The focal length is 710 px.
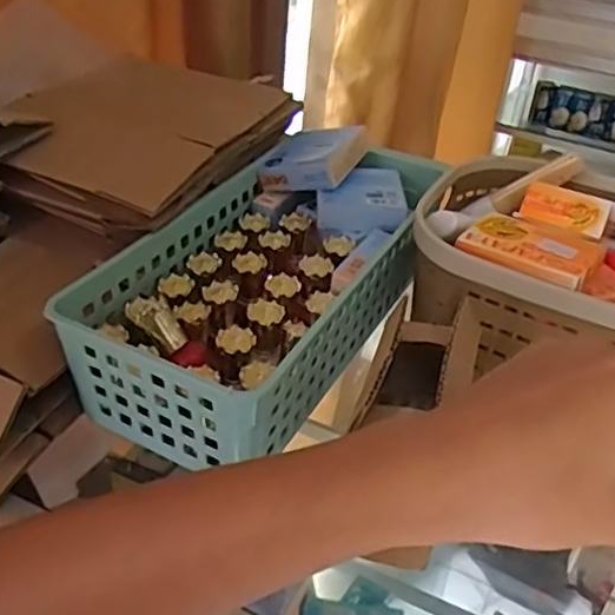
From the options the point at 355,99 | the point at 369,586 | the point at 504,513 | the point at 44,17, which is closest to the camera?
the point at 504,513

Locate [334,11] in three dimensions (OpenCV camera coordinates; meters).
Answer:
(0.039, -0.433, 1.034)

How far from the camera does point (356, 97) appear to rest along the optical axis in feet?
3.638

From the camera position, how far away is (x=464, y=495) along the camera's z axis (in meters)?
0.231

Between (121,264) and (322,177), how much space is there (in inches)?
6.25

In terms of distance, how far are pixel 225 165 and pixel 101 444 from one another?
8.03 inches

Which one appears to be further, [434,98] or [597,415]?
[434,98]

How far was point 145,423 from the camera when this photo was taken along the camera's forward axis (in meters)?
0.400

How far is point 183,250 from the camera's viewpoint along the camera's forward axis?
0.473 meters

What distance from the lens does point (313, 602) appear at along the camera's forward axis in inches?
30.88

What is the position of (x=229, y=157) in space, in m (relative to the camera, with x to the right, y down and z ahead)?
(-0.055, -0.105, 0.497)

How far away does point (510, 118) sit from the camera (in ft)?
6.692

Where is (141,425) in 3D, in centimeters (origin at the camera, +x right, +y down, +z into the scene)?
(-9.3, 6.7, 40.3)

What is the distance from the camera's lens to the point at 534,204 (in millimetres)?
440

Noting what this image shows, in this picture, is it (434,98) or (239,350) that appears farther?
(434,98)

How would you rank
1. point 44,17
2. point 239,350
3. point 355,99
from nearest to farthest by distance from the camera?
point 239,350 < point 44,17 < point 355,99

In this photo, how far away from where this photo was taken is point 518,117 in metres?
2.037

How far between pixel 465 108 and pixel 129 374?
1206 millimetres

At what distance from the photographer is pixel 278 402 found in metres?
0.376

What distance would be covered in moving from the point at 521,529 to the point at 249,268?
278 mm

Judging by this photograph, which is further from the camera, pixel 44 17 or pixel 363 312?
pixel 44 17

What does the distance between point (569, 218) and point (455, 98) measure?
103.7 centimetres

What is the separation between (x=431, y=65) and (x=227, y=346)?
910 mm
